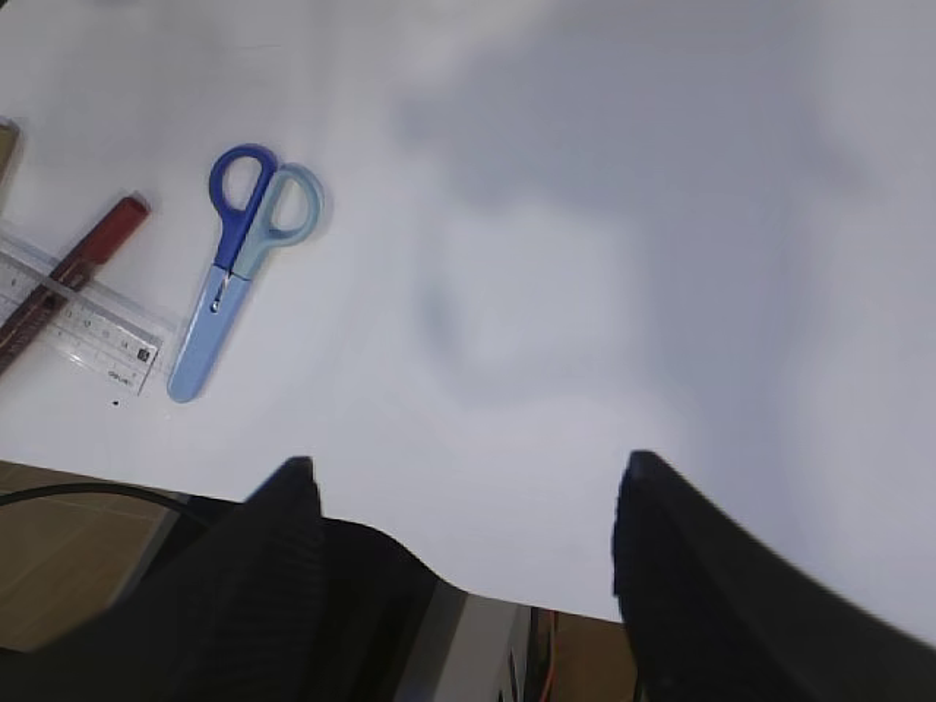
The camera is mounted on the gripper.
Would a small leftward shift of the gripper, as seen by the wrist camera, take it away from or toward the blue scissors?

Toward

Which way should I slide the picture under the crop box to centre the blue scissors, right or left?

Right

